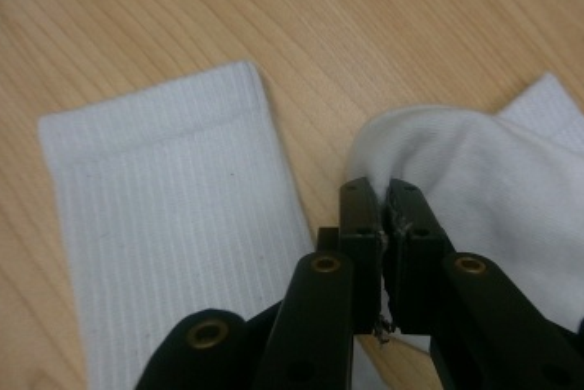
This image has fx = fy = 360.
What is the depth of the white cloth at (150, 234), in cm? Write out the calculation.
Real size ≈ 7.1 cm
Opposite edges: (69, 257), (295, 193)
Apparent size = √((295 − 69)² + (257 − 193)²) = 235 px
Distance = focal length × real size ÷ apparent size = 360 × 7.1 ÷ 235 = 10.9 cm
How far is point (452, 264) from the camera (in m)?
0.07
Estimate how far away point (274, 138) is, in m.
0.12
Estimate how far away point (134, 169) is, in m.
0.12
